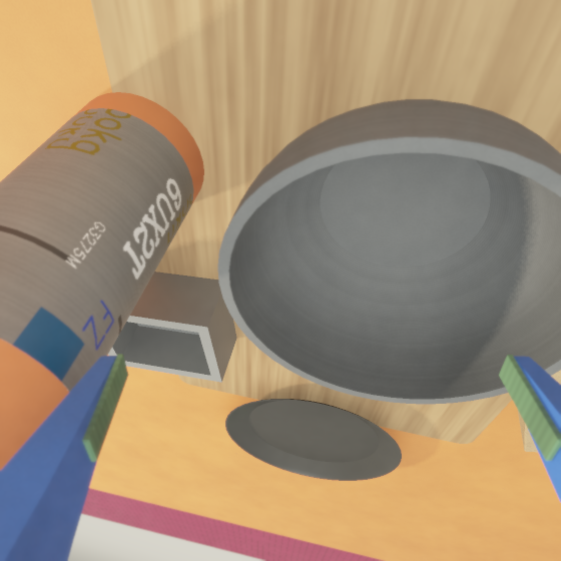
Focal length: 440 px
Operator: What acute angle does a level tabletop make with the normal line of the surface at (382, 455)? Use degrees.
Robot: 63°
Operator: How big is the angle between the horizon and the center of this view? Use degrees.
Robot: 42°
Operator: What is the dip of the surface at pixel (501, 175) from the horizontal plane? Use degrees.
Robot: 42°
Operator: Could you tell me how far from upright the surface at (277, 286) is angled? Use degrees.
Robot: 19°
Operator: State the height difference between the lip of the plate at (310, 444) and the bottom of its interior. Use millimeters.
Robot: 10 millimetres
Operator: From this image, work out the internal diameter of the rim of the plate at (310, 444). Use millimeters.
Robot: 147 millimetres
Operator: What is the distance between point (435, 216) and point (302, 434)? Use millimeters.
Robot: 257 millimetres
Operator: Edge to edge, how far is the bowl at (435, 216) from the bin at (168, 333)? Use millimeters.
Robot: 51 millimetres
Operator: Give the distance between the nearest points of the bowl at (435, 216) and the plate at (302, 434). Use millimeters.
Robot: 117 millimetres
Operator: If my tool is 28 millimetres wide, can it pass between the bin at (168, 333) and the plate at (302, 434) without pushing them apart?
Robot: yep
